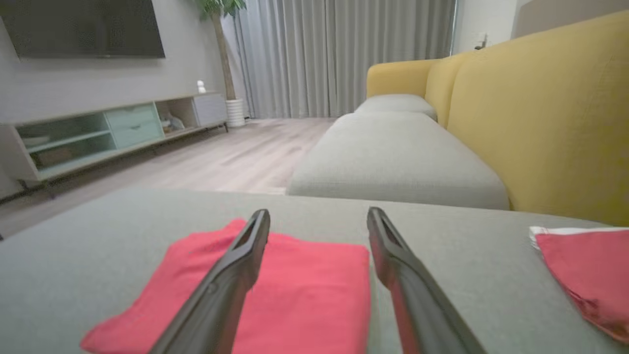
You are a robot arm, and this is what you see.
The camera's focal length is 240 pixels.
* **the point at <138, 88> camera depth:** 2.26 m.
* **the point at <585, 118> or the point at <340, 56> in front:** The point at <585, 118>.
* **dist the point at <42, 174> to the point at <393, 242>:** 2.23 m.
